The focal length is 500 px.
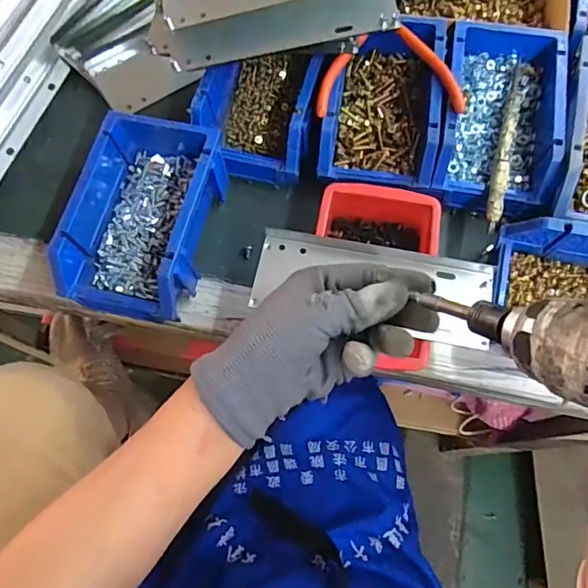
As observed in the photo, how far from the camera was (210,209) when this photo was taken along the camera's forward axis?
1.553 feet

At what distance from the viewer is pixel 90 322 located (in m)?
0.73

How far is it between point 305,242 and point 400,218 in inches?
3.87

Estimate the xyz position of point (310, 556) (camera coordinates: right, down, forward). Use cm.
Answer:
(1.6, 24.9, 49.2)

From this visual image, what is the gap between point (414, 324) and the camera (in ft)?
1.00

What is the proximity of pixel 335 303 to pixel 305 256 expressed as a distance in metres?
0.10

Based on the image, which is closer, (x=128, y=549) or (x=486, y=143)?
(x=128, y=549)

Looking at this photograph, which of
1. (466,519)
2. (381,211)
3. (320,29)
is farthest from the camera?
(466,519)

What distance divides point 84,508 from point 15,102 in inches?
16.10

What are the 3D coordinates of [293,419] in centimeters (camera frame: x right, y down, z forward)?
(-0.1, 13.5, 54.9)

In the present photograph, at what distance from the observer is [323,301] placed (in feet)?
0.98

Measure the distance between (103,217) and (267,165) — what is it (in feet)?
0.49

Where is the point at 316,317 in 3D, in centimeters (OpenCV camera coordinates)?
(1.3, 1.4, 29.5)

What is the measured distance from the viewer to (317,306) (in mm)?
297

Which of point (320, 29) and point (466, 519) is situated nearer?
point (320, 29)

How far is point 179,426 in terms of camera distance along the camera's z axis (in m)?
0.30

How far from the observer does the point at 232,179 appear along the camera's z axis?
476 mm

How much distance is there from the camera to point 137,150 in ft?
1.50

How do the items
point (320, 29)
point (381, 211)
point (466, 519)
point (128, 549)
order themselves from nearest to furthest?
point (128, 549) < point (320, 29) < point (381, 211) < point (466, 519)

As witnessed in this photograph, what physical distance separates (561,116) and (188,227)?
12.67 inches

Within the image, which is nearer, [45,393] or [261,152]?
[45,393]

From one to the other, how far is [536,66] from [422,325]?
31.7 cm

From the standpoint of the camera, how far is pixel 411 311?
0.30 metres
